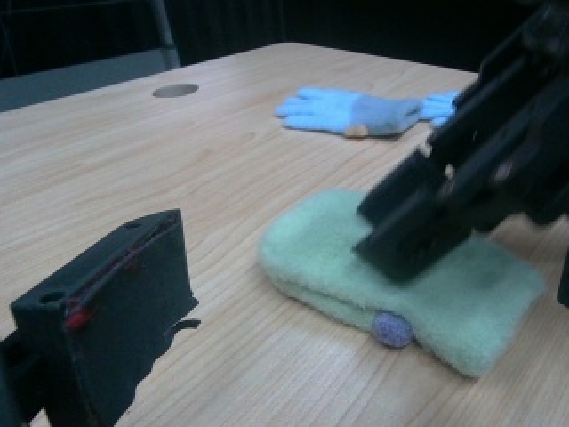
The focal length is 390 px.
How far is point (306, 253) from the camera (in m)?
0.164
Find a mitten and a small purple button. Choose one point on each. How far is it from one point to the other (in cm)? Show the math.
Mitten: at (477, 312), depth ≈ 14.2 cm
Small purple button: at (393, 328), depth ≈ 14.5 cm
Offset across the image ≈ 3.1 cm
Depth offset = 14.5 - 14.2 = 0.3 cm
Total distance = sqrt(offset across the image^2 + depth offset^2) = sqrt(3.1^2 + 0.3^2) = 3.1 cm
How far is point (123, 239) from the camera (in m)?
0.075
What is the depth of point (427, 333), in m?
0.141
